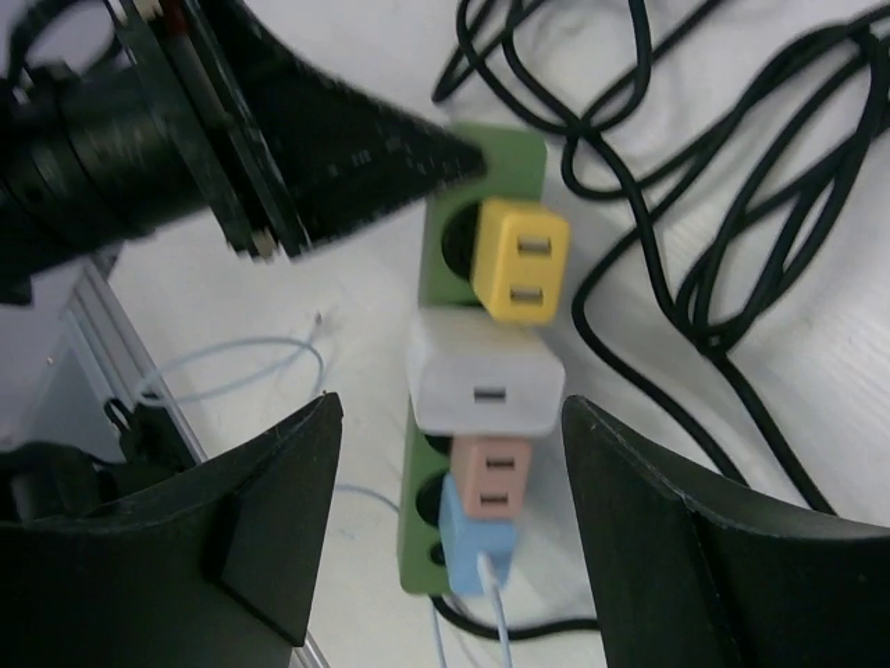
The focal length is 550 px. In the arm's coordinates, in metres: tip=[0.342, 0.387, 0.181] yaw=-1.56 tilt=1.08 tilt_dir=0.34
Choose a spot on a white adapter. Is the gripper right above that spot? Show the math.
White adapter: pixel (483, 376)
Going straight down, the gripper lands at: (543, 407)
Offset right in the picture ≈ -0.017 m
Offset up in the picture ≈ 0.011 m
Picture right, in the arm's axes = (cos(yaw), sin(yaw)) = (cos(-1.56), sin(-1.56)) = (0.011, -1.000)
Picture up, in the arm's axes = (-sin(yaw), cos(yaw)) = (1.000, 0.011)
Move = offset right × picture right + offset up × picture up = -0.017 × (0.011, -1.000) + 0.011 × (1.000, 0.011) = (0.011, 0.017) m
Goal = tip + move = (0.342, 0.387) + (0.011, 0.017) = (0.353, 0.404) m
Length of the move = √(0.011² + 0.017²) = 0.02025 m
Lined up (within 0.02 m)? 0.02025 ≥ 0.02, so no
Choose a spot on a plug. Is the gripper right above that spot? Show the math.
Plug: pixel (490, 466)
Going straight down, the gripper lands at: (543, 407)
Offset right in the picture ≈ -0.029 m
Offset up in the picture ≈ -0.024 m
Picture right, in the arm's axes = (cos(yaw), sin(yaw)) = (cos(-1.56), sin(-1.56)) = (0.011, -1.000)
Picture up, in the arm's axes = (-sin(yaw), cos(yaw)) = (1.000, 0.011)
Move = offset right × picture right + offset up × picture up = -0.029 × (0.011, -1.000) + (-0.024) × (1.000, 0.011) = (-0.024, 0.029) m
Goal = tip + move = (0.342, 0.387) + (-0.024, 0.029) = (0.318, 0.416) m
Length of the move = √((-0.024)² + 0.029²) = 0.038 m
Lined up (within 0.02 m)? 0.038 ≥ 0.02, so no
